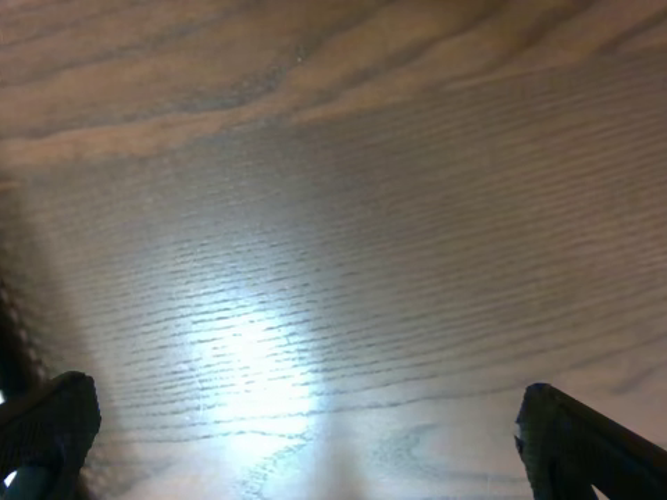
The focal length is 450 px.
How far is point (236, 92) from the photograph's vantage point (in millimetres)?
209

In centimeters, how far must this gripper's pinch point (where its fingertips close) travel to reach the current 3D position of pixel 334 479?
21.0

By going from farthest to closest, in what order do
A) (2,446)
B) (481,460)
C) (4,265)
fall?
(481,460), (4,265), (2,446)

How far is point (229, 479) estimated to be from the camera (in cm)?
27.5

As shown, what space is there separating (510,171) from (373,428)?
0.528 feet

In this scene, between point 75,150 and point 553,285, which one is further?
point 553,285

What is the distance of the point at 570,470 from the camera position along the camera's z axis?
0.082m

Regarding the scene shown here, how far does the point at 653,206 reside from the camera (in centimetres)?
22.9

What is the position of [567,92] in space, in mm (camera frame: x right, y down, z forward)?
(107, -73, 213)

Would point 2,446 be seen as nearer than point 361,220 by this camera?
Yes

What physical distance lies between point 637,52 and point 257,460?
289mm

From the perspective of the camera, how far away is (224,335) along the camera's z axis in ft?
0.807

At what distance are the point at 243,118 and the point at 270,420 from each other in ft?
0.558

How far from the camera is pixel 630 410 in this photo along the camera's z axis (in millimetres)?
263

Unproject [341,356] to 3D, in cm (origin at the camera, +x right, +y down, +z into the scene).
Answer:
(0.4, 5.9, 25.1)

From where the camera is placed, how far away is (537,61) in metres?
0.209

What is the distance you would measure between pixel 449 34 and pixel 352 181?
7.8 cm

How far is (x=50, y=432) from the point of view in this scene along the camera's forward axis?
7.8 cm

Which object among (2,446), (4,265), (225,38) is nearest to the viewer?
(2,446)

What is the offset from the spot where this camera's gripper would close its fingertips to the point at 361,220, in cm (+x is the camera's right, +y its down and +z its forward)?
(2.0, -4.9, 13.4)

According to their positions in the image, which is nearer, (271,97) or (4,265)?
(271,97)

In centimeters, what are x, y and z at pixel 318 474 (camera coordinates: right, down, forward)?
(-0.9, 13.7, 27.4)

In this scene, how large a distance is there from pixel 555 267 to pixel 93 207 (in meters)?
0.239

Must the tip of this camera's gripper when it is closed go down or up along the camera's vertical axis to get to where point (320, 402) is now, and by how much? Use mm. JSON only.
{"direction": "down", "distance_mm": 53}

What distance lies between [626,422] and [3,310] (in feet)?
1.171

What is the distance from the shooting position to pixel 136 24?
199 mm

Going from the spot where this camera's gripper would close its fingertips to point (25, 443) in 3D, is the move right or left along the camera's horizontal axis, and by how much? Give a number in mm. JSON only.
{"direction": "left", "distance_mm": 44}
